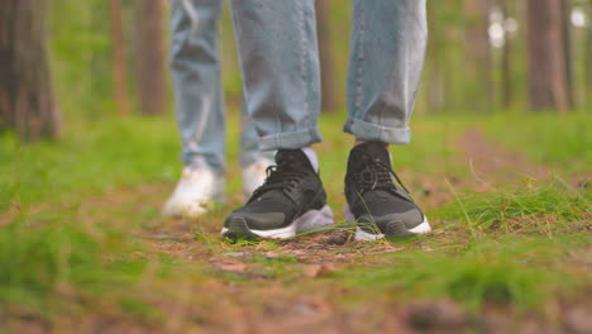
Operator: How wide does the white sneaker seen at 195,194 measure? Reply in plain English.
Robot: It's about 0.11 m across.
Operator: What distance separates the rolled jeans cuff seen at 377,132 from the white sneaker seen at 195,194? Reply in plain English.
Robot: About 0.56 m, straight-line.
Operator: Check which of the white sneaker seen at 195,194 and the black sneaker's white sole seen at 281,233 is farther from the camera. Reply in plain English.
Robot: The farther one is the white sneaker.
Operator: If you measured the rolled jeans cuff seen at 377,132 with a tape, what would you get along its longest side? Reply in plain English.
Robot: around 0.14 m
